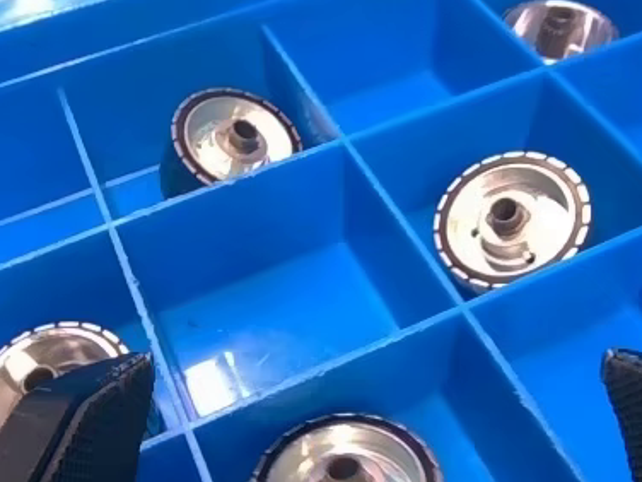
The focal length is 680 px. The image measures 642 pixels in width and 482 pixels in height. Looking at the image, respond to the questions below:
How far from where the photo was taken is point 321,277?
0.190m

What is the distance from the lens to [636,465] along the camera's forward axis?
95 millimetres

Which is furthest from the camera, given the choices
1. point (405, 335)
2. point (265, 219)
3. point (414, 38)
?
point (414, 38)

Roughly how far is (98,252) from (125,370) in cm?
7.2

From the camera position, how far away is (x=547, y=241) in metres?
0.172

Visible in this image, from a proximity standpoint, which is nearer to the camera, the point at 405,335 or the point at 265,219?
the point at 405,335

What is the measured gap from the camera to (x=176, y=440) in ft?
0.429

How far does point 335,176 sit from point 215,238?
0.113ft

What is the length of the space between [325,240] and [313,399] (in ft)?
0.197

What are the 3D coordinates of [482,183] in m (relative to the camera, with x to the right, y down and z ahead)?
(0.042, -0.015, 0.182)

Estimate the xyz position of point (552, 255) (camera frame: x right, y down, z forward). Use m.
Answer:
(0.057, 0.004, 0.169)

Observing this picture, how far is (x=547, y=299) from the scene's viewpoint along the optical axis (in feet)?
0.519

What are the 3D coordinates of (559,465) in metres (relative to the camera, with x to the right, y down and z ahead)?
(0.045, 0.042, 0.127)

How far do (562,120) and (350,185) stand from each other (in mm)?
61

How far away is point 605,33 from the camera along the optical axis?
212 millimetres

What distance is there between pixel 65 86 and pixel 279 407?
0.099 meters

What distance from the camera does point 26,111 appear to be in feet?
0.566

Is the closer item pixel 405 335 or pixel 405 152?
pixel 405 335

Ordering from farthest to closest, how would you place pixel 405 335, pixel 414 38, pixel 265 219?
pixel 414 38 > pixel 265 219 > pixel 405 335

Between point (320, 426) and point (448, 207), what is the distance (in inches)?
2.83

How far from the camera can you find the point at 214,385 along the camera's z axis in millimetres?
171

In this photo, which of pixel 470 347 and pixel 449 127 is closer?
pixel 470 347

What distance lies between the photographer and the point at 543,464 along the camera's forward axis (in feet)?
0.436
